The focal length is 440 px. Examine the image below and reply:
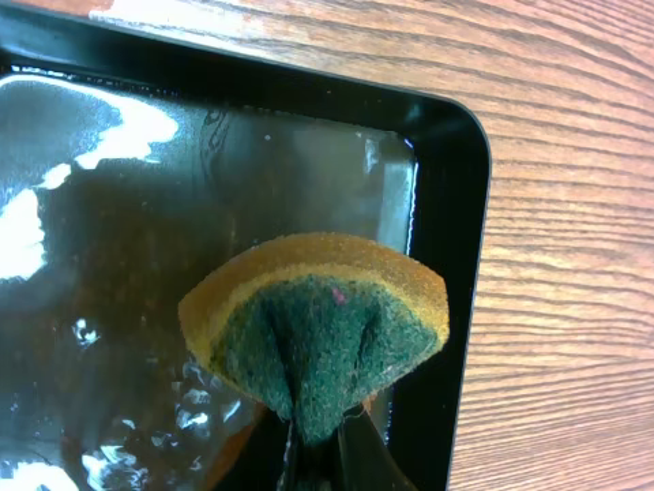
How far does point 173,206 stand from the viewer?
165mm

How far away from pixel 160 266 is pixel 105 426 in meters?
0.065

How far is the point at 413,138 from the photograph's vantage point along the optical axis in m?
0.197

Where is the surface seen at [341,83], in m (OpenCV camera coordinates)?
(0.005, -0.054, 0.148)

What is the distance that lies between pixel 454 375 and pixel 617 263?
17.0cm

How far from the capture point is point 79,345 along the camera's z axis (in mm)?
158

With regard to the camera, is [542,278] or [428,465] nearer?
[428,465]

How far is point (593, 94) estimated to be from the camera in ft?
0.843

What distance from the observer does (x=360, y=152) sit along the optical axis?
7.59 inches

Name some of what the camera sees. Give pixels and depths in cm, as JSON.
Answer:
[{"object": "yellow-and-green sponge", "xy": [316, 321], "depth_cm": 7.6}, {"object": "black tray", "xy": [86, 274], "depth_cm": 15.6}]

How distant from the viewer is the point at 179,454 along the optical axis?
0.179 m

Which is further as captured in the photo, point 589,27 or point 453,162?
point 589,27

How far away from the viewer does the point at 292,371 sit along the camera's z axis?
0.076 meters

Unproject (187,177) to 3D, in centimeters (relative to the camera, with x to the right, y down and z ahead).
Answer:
(-5.3, -2.5, 16.5)

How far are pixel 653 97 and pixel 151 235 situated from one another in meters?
0.305

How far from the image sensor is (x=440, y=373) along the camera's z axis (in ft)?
0.631

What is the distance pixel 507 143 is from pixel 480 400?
5.58 inches

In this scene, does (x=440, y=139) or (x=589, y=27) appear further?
(x=589, y=27)
